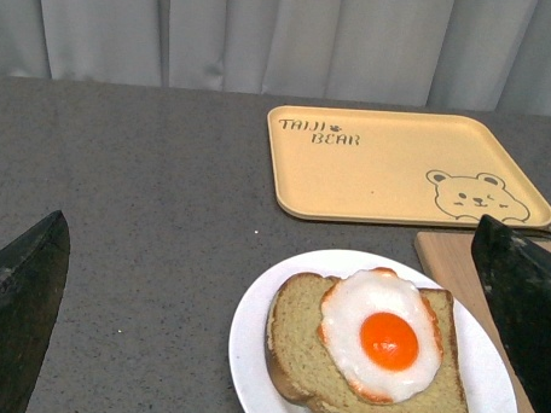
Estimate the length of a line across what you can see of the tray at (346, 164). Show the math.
True size ≈ 31.4 cm
Edge pixels: (272, 160), (524, 175)
Size in pixels = sqrt((524 - 272)^2 + (175 - 160)^2) = 252 px
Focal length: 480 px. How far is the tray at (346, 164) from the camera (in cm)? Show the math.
Depth = focal length * true size / size in pixels = 480 * 31.4 / 252 = 59.8 cm
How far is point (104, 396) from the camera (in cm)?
34.2
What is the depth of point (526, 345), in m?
0.08
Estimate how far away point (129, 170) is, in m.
0.57
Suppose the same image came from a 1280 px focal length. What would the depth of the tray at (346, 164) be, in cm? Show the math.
Depth = focal length * true size / size in pixels = 1280 * 31.4 / 252 = 159.5 cm
